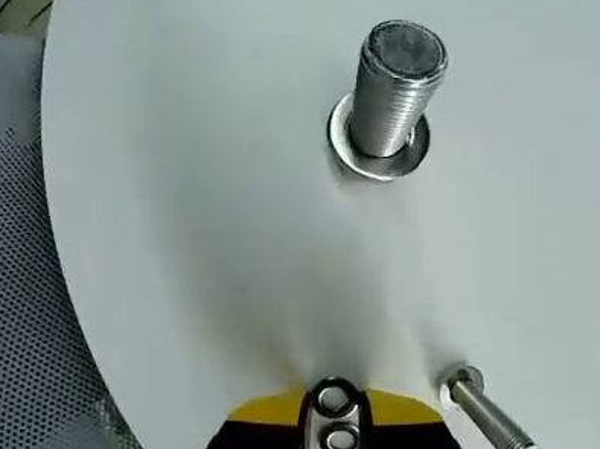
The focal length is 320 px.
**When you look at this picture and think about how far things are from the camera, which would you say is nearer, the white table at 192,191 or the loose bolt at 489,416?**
The nearer one is the loose bolt.

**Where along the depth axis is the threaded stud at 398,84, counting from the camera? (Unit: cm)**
Somewhere near 6.1 cm.

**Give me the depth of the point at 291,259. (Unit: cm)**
12.5 cm, roughly.

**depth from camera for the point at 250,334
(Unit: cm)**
It's 12.4 cm away.

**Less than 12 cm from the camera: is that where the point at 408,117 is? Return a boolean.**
true

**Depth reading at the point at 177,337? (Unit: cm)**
12.7 cm from the camera.

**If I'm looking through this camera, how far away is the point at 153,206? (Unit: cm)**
Close to 13.4 cm.

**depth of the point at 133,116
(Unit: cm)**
14.0 cm from the camera.

